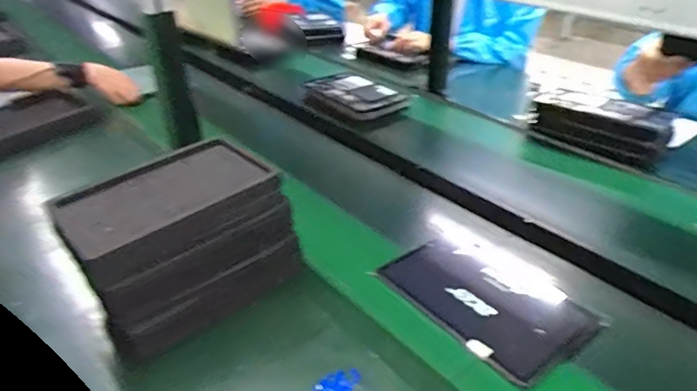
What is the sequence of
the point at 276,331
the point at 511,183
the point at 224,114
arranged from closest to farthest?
1. the point at 276,331
2. the point at 511,183
3. the point at 224,114

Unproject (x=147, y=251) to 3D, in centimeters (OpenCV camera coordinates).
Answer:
(-22.6, 6.4, 58.1)

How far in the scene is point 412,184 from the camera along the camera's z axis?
3.547 feet

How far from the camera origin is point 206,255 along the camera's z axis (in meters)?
0.63

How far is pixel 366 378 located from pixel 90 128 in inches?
39.62

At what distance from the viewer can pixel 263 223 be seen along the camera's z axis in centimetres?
66.6

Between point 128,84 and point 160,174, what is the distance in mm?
890

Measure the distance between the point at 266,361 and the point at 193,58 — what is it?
1.37m

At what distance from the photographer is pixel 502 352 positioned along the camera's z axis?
2.004ft

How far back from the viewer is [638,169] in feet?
3.34

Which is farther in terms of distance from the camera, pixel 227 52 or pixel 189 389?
pixel 227 52

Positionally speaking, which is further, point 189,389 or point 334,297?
point 334,297

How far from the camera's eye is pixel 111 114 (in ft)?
4.30

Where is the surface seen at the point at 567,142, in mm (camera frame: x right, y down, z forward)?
(467, -112, 1102)

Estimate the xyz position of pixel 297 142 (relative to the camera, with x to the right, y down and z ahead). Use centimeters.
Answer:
(-12.6, -13.0, 126.9)

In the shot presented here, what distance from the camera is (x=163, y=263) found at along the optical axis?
1.957 ft

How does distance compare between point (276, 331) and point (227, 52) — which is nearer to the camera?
point (276, 331)

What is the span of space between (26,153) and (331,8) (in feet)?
4.77

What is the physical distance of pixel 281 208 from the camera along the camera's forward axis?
2.238 ft

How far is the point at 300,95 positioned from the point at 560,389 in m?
1.12

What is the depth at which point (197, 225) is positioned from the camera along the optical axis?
60.8 centimetres

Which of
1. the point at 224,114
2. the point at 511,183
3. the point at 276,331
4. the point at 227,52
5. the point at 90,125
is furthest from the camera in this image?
the point at 227,52

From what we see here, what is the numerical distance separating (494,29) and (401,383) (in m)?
1.36
